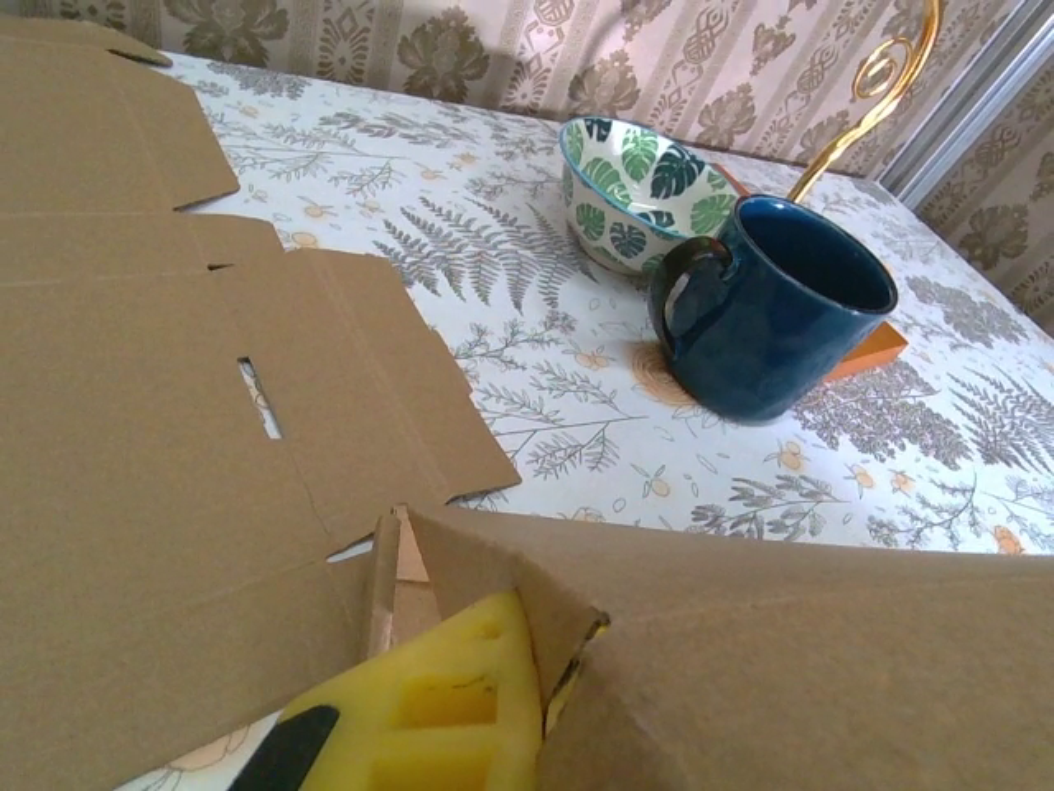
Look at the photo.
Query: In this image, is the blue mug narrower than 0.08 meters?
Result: No
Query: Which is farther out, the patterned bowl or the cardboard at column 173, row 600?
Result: The patterned bowl
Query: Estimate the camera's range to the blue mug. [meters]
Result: Approximately 0.288 meters
